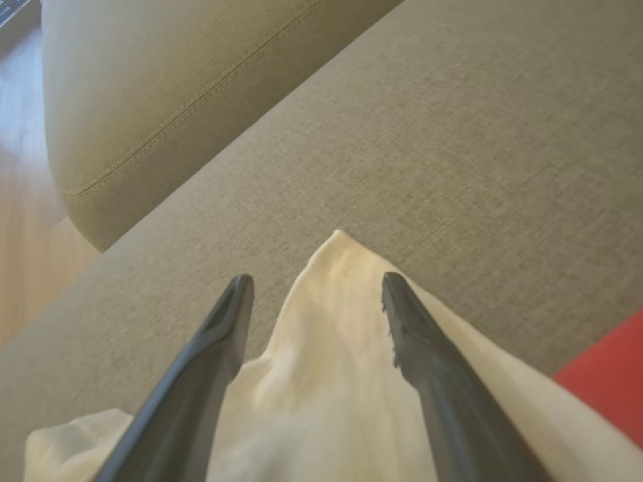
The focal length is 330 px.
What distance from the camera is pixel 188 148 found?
339mm

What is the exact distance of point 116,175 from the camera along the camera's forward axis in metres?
0.33

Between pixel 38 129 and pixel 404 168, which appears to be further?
pixel 38 129

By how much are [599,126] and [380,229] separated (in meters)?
0.08

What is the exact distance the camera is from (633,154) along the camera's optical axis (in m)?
0.10

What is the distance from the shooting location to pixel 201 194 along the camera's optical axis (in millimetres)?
185

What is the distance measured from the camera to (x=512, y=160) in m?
0.12

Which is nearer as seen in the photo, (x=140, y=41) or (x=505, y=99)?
(x=505, y=99)

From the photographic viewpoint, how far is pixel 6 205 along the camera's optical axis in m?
1.13

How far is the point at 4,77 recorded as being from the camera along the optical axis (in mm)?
1891

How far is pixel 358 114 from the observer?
160 millimetres

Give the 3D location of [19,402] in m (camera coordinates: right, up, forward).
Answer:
(-0.166, -0.089, 0.166)

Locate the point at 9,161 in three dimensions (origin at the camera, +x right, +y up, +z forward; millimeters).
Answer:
(-1285, 330, 1293)

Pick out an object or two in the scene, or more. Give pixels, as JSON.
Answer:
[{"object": "cloth", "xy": [329, 388]}]

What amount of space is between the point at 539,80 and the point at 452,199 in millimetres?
61

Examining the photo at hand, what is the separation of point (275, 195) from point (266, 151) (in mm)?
34

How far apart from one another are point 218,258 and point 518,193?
0.12m

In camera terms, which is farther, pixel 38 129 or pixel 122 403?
pixel 38 129
